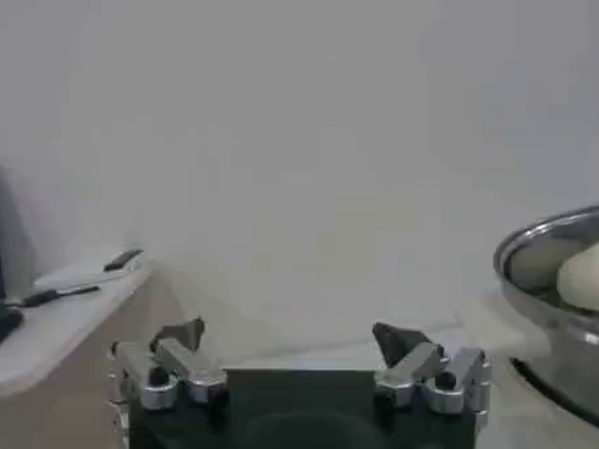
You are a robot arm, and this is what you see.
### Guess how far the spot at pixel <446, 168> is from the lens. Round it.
26 in.

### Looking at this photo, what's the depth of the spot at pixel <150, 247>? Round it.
29 in.

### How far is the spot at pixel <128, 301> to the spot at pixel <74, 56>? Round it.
17 in.

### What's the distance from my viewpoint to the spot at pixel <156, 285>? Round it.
30 in.

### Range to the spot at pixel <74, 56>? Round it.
27 in.

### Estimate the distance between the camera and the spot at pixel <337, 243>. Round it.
28 in.

